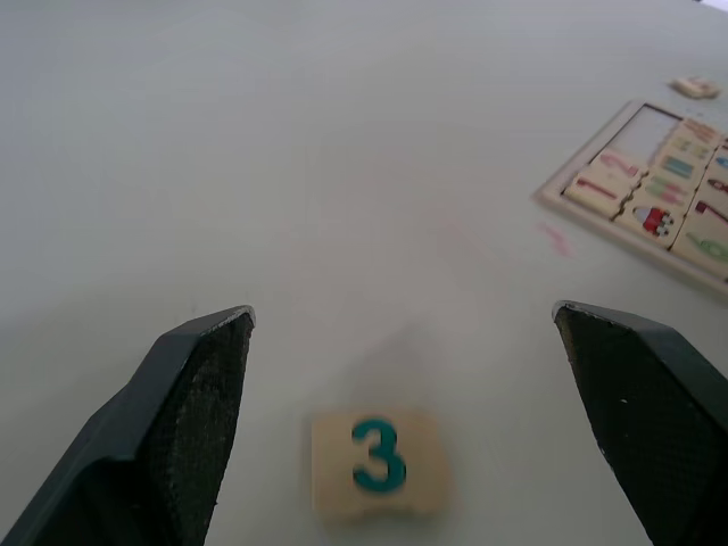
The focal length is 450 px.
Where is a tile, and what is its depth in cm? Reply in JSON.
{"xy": [378, 461], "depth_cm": 11.8}
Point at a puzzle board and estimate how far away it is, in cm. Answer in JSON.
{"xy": [645, 182], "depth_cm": 24.9}
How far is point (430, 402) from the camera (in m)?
0.14
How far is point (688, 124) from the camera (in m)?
0.32
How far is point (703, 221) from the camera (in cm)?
22.9
